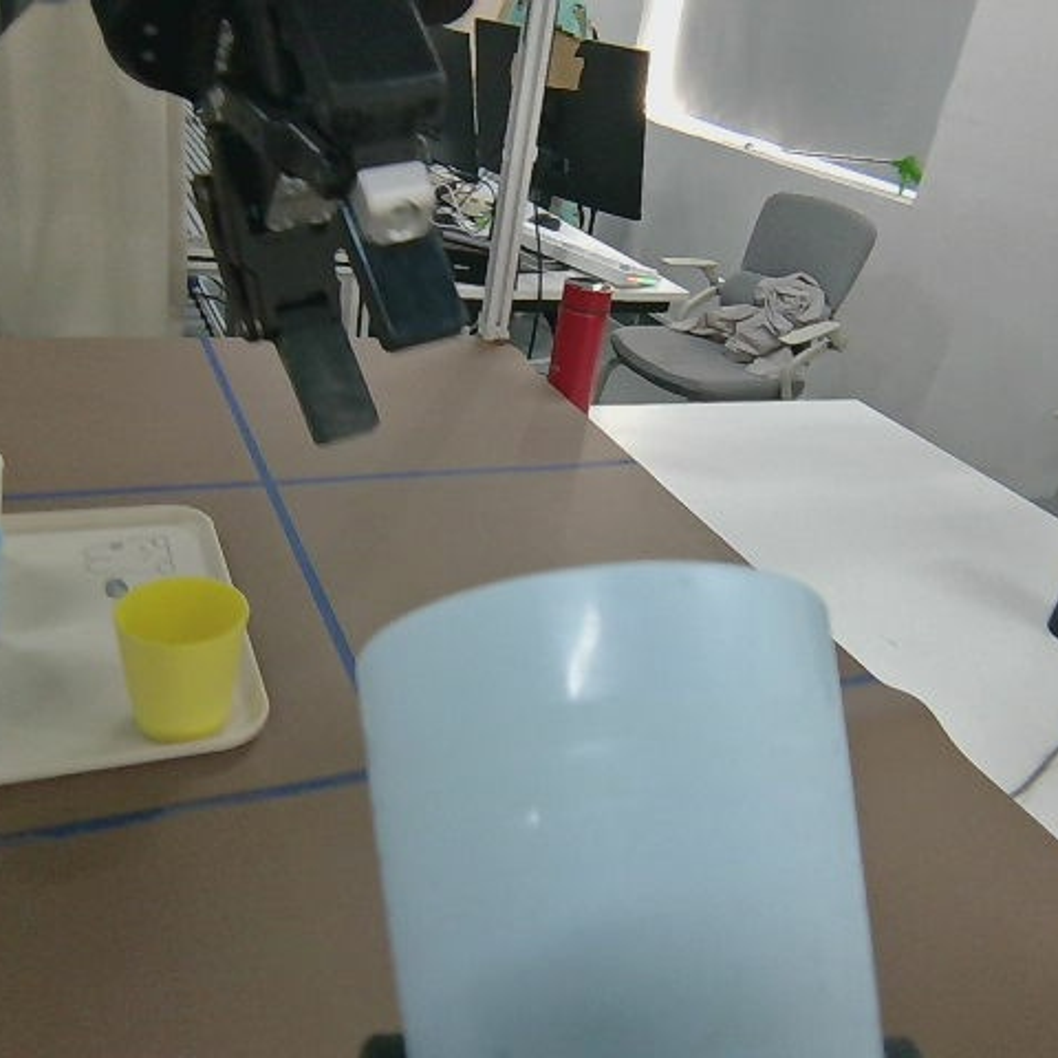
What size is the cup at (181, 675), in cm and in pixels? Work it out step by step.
Actual size ≈ 9.9 cm
Edge pixels: (181, 578), (181, 739)
Apparent size = 739 - 578 = 161 px
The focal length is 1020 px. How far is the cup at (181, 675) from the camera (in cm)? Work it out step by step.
Depth = focal length · actual size / apparent size = 1020 · 9.9 / 161 = 62.7 cm
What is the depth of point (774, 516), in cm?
129.7
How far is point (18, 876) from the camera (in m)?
0.530
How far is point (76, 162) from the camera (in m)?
1.623
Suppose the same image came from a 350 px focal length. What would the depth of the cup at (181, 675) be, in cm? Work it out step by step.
Depth = focal length · actual size / apparent size = 350 · 9.9 / 161 = 21.5 cm
